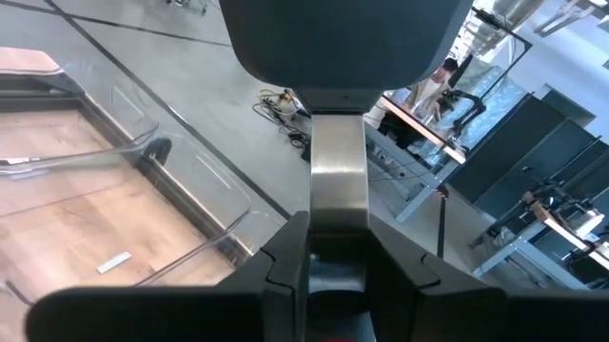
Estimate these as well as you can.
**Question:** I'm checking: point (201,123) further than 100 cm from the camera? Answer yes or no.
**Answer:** Yes.

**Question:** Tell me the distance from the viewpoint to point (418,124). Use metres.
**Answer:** Its depth is about 2.730 m.

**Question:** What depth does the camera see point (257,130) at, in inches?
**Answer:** 115.4 in from the camera.

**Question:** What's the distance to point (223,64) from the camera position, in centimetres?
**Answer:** It's 377.7 cm away.

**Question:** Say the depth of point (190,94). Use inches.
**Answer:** Roughly 108.5 in from the viewpoint.

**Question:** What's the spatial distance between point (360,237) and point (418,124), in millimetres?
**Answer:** Looks like 2849 mm.

